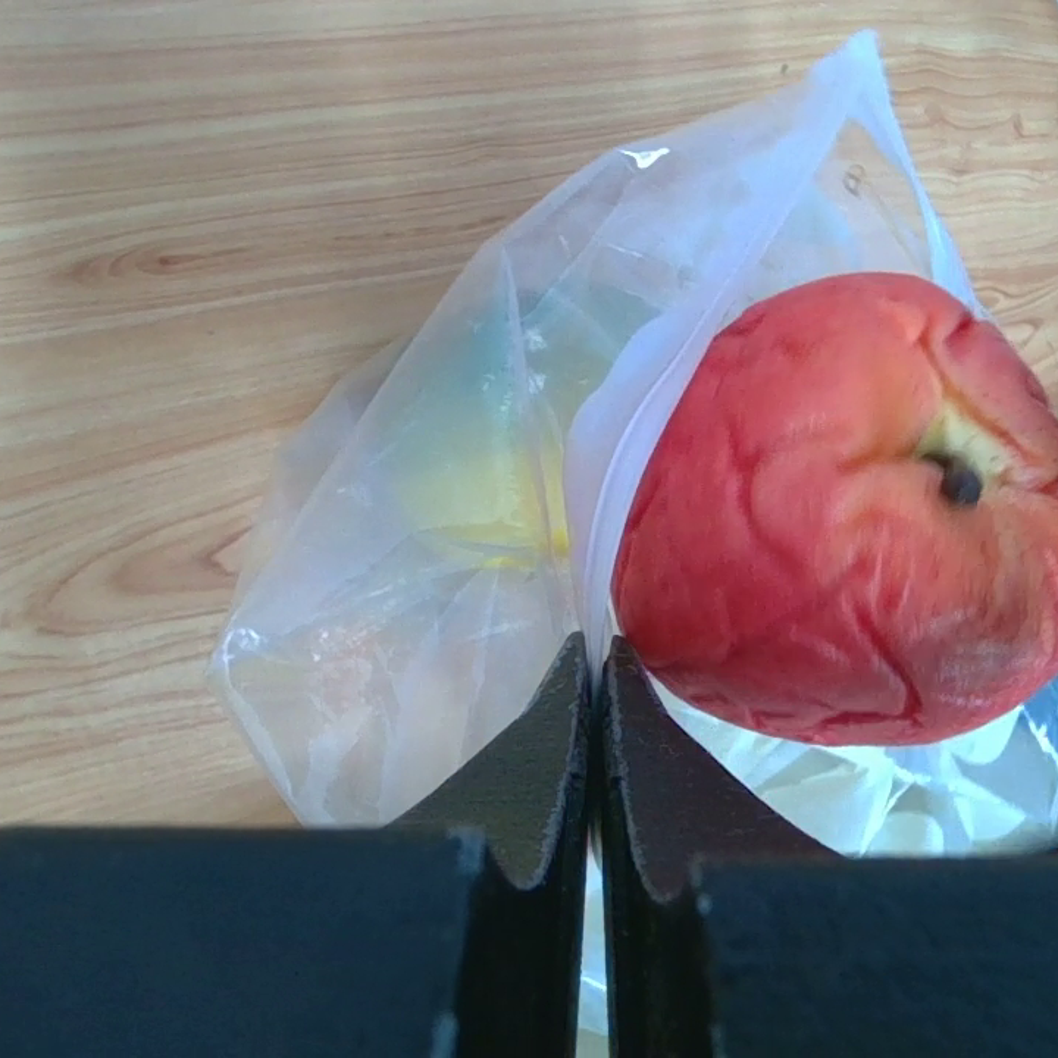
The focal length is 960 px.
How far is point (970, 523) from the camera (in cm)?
12.2
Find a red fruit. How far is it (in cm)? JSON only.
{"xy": [854, 585], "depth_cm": 11.9}
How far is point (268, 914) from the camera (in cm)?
3.2
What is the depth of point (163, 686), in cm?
22.4
